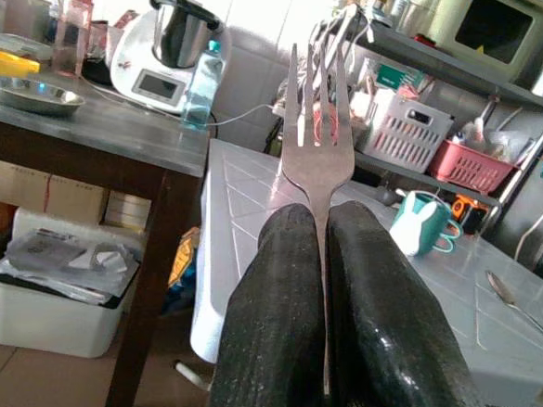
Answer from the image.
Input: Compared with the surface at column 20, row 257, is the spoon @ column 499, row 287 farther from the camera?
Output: nope
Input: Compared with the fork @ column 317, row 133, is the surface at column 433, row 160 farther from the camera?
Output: yep
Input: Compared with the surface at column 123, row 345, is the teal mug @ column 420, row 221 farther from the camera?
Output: nope
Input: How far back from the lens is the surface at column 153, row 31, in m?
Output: ~1.101 meters
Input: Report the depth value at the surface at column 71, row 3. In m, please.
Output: ~1.040 meters
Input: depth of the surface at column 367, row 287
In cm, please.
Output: ~6.3 centimeters
